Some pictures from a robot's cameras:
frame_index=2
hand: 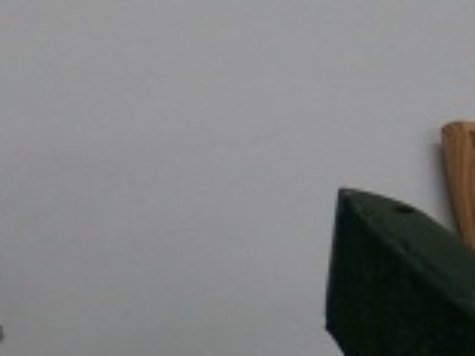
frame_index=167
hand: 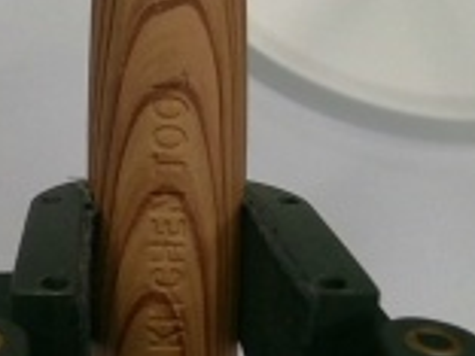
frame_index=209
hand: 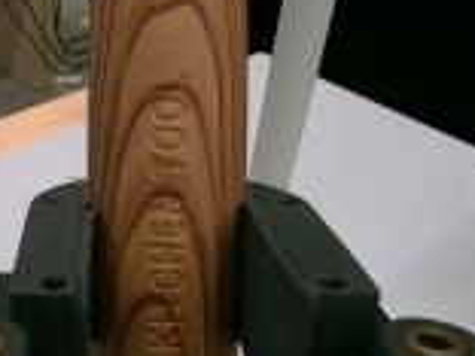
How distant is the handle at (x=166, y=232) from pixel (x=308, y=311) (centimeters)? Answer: 2.6 centimeters.
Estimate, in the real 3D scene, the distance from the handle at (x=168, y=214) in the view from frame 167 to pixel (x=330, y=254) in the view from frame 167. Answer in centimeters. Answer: 2.3 centimeters.
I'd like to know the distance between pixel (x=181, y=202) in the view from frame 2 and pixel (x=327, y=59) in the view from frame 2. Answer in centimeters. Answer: 9.4 centimeters.
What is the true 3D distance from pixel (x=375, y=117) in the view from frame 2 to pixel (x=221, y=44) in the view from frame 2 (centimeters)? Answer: 6.0 centimeters.
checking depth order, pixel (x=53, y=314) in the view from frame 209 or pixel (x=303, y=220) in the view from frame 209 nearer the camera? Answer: Pixel (x=53, y=314) in the view from frame 209.
